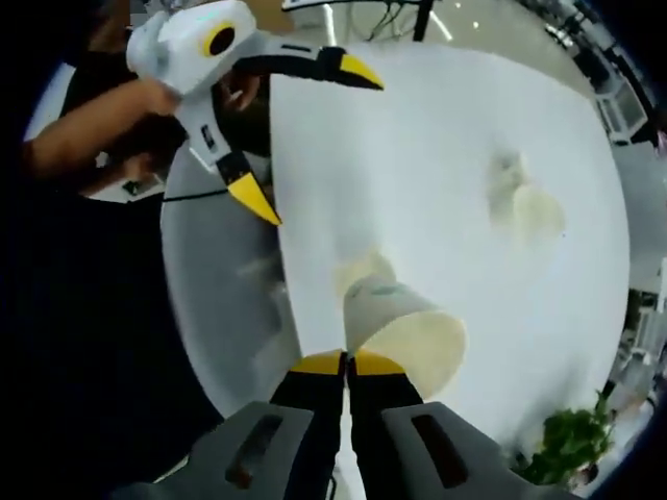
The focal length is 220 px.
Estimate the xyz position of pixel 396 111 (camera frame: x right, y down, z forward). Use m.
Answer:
(0.095, -0.255, 0.332)

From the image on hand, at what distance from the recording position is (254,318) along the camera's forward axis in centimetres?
34.5

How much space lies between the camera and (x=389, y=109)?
0.332m

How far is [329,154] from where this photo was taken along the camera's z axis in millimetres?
341

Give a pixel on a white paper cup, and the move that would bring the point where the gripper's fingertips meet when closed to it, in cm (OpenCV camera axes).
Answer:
(401, 321), offset (1.4, -2.6, -3.7)

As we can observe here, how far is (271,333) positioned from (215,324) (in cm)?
11.8

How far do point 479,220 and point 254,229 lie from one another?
385mm

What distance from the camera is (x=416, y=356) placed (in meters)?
0.098

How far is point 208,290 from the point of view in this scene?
27.4cm

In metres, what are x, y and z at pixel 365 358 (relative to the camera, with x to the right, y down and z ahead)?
(0.010, 0.047, 0.089)

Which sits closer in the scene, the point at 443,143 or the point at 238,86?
the point at 238,86

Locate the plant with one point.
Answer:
(563, 446)

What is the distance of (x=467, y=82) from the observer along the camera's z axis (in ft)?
1.040

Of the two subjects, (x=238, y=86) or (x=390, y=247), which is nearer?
(x=238, y=86)

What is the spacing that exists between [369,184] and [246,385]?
1.300ft

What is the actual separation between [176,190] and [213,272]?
0.131 metres

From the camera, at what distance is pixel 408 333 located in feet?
0.305

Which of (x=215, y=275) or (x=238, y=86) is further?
(x=215, y=275)

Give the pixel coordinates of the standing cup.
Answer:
(360,271)

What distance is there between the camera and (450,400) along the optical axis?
0.335m
